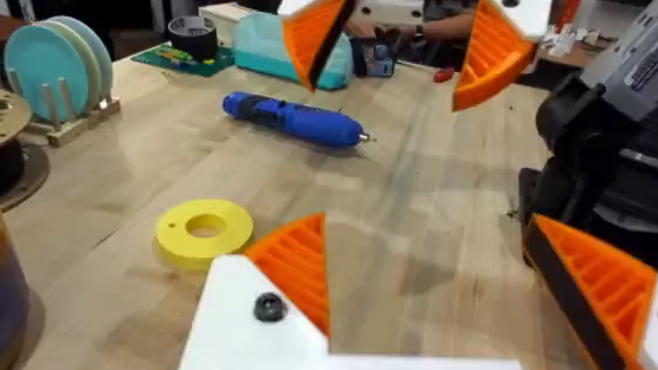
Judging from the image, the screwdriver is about 0.216 m long.
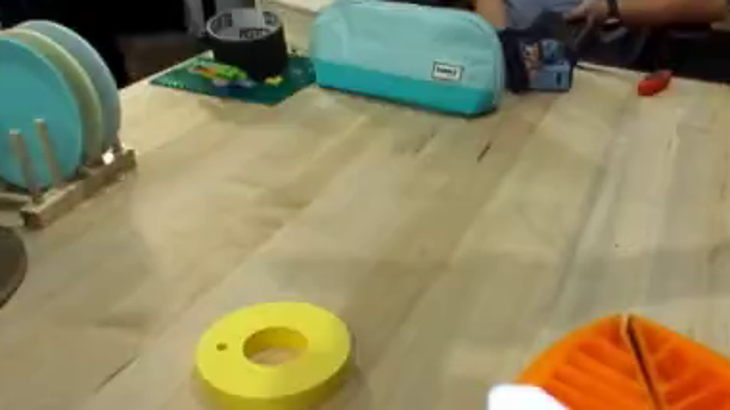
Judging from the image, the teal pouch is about 0.226 m long.
